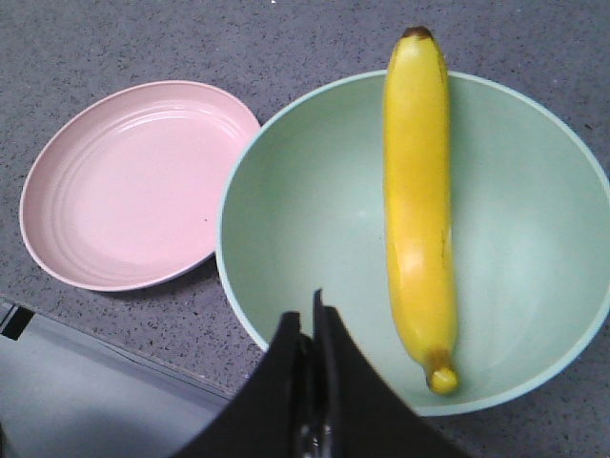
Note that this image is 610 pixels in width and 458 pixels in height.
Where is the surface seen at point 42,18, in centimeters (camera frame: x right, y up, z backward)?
(-29.7, 22.8, -54.1)

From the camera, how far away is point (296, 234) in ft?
1.02

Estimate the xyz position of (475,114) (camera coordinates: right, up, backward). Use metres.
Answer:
(0.106, 0.063, -0.288)

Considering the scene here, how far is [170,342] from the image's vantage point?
0.32m

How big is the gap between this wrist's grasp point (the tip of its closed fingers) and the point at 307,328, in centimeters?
1.7

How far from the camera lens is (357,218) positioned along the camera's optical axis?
331 millimetres

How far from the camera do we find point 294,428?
2.75 inches

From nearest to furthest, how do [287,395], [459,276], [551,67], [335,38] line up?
[287,395], [459,276], [551,67], [335,38]

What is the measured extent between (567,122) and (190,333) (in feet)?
1.07

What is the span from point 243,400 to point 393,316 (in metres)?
0.21

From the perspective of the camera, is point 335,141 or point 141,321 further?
point 141,321

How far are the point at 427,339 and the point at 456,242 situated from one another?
0.09 meters

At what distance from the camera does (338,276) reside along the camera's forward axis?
313 millimetres

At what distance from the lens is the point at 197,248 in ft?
1.14

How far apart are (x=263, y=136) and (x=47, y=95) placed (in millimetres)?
308

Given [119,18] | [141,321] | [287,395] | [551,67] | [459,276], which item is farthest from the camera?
[119,18]

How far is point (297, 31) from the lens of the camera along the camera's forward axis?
46.7 cm

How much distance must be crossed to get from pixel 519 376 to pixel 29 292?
0.34m

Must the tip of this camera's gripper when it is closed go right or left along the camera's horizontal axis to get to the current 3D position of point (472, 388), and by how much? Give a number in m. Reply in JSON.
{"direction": "right", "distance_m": 0.078}

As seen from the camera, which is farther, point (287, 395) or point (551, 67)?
point (551, 67)

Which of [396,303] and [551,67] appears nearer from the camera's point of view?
[396,303]

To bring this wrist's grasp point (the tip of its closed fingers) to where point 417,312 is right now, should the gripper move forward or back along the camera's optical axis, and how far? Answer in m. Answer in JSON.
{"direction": "forward", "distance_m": 0.143}

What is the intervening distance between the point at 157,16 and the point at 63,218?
259 mm

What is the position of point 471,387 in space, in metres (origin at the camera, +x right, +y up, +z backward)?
(0.081, -0.081, -0.227)

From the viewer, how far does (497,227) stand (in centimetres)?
30.1

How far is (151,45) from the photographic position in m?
0.49

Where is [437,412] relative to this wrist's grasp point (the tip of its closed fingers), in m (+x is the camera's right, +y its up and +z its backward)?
(0.051, -0.046, -0.073)
